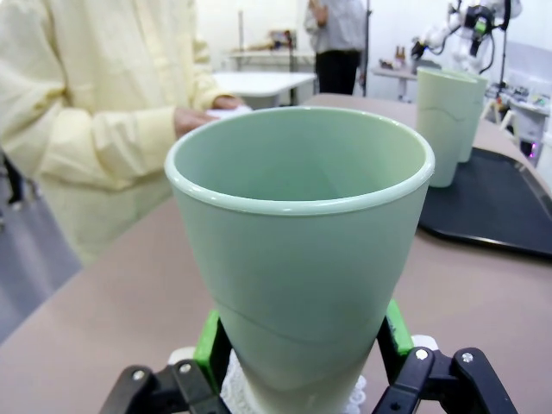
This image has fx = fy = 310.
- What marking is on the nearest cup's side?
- a faint wavy line
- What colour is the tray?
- The tray is black.
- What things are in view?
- In view are several cups, a tray, a lacy white mat, a table, gripper fingers, people and a robot arm in the background.
- Next: depth of the lacy coaster at (x=231, y=391) minus depth of the point at (x=429, y=160).
- About 10.2 centimeters.
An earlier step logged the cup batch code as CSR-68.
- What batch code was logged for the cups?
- The logged batch code was CSR-68.
